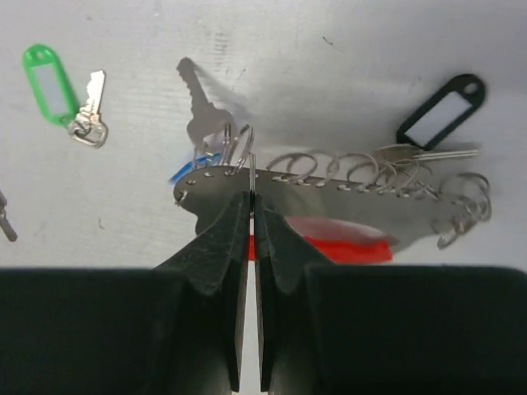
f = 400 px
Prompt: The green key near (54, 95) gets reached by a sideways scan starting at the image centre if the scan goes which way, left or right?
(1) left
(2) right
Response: 1

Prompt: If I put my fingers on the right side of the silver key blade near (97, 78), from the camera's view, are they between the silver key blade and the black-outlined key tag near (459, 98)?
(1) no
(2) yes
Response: 2

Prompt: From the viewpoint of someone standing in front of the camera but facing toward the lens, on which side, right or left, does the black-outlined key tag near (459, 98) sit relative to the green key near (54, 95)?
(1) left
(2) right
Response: 1

